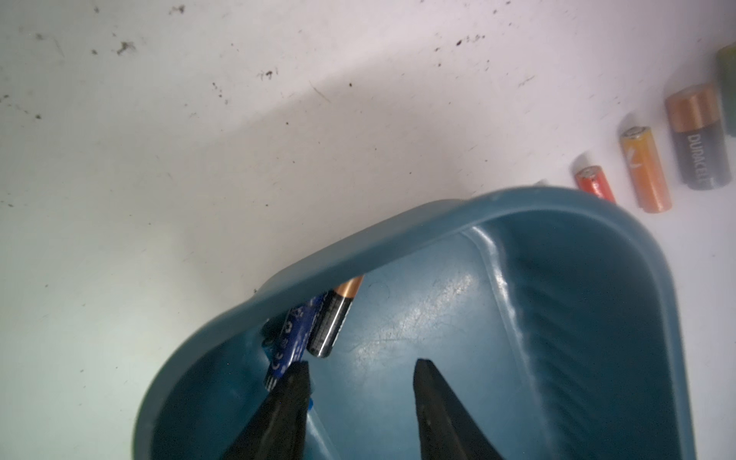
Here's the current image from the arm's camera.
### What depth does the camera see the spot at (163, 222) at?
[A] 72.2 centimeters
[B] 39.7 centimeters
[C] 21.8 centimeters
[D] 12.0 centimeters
D

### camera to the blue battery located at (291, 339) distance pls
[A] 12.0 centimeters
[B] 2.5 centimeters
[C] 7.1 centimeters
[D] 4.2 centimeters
A

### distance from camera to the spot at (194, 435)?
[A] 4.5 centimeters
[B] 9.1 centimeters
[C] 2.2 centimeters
B

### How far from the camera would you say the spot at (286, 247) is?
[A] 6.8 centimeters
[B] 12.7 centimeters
B

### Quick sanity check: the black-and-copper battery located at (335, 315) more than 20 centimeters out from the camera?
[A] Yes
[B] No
B

